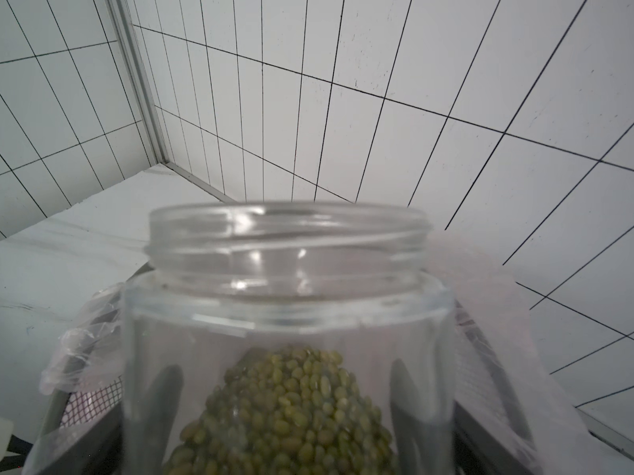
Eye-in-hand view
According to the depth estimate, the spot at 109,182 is six hundred forty-six millimetres from the camera.
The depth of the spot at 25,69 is four hundred thirty-four millimetres.
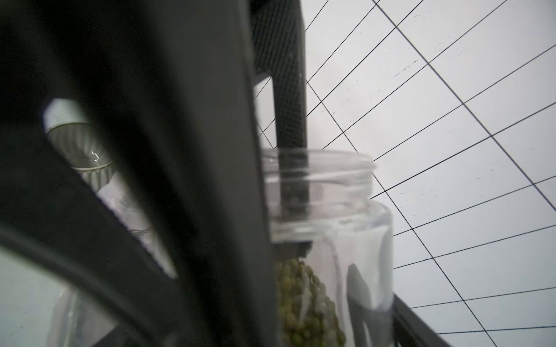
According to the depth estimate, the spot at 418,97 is three hundred twenty-five millimetres from the camera.
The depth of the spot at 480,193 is three hundred three millimetres.
